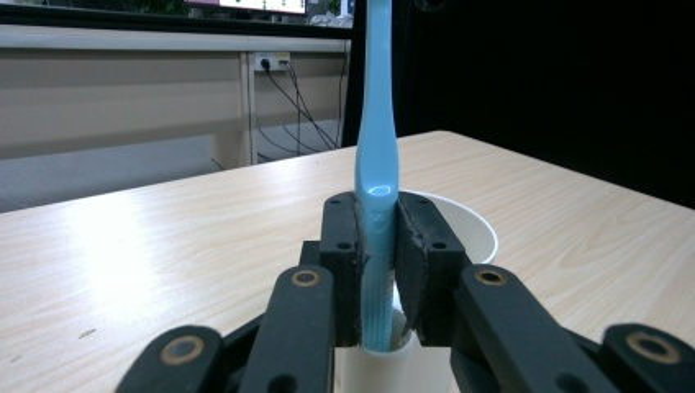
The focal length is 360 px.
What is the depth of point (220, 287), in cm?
25.8
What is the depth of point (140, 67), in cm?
128.4
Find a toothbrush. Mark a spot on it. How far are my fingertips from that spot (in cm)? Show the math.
Where the fingertips would meet: at (377, 220), depth ≈ 11.4 cm
Toothbrush: at (377, 149), depth ≈ 9.5 cm
Ahead = object depth - fingertip depth = 9.5 - 11.4 = -1.9 cm
Right of the fingertips ≈ -0.2 cm
Down from the fingertips ≈ -2.0 cm
Straight-line distance = √(ahead² + right² + down²) = √((-1.9)² + (-0.2)² + (-2.0)²) = 2.8 cm
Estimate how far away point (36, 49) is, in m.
1.110
